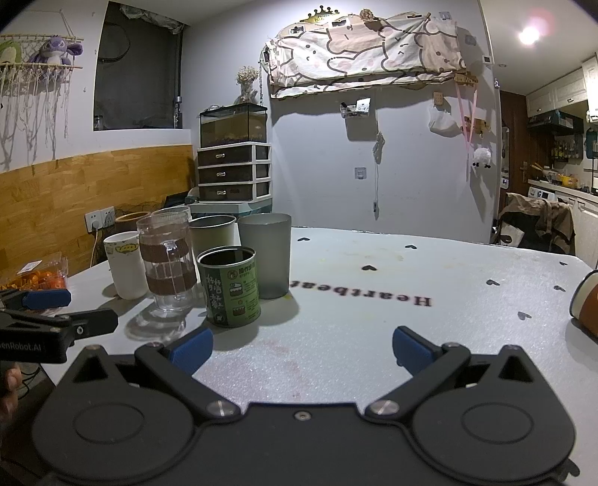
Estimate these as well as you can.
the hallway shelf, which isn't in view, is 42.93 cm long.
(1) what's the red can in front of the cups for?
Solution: the can in front of the cups is green, not red, and i can't tell what it's for.
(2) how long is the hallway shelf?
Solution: the hallway shelf is 42.93 cm long.
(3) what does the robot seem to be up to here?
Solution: probably handling or sorting cups
(4) Please tell me whether the surface at x=446, y=89 or the white table at pixel x=373, y=318 is farther from the camera.
Solution: The more distant is the surface at x=446, y=89.
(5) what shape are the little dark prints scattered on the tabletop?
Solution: they're shaped like hearts.
(6) Estimate depth: the grey tumbler at pixel x=266, y=255.
Solution: Roughly 37.0 cm from the viewpoint.
